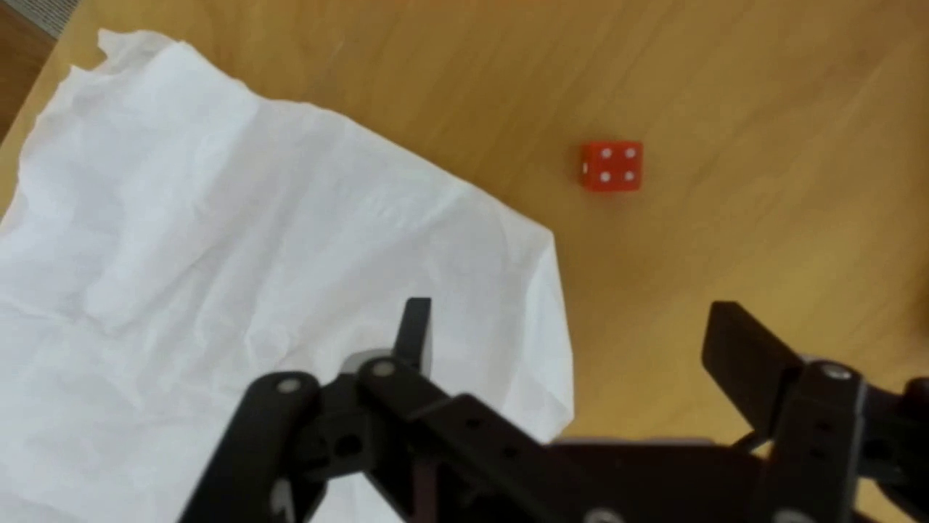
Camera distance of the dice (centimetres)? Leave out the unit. 16
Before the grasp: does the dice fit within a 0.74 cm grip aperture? no
